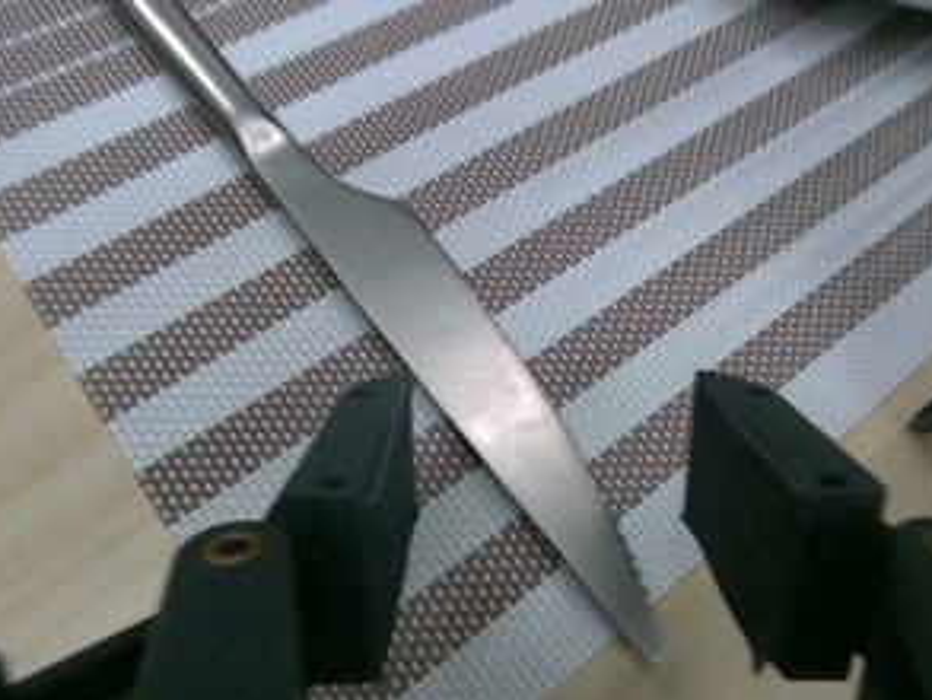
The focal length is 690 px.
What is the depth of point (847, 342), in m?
0.14
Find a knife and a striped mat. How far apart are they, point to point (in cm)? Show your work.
Knife: pixel (440, 342), depth ≈ 13.3 cm
Striped mat: pixel (720, 205), depth ≈ 15.5 cm
Difference across the image ≈ 6.9 cm
Depth difference = 15.5 − 13.3 = 2.2 cm
Total distance = √(difference across the image² + depth difference²) = √(6.9² + 2.2²) = 7.2 cm
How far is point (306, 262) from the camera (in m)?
0.14
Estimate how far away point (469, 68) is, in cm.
16.3
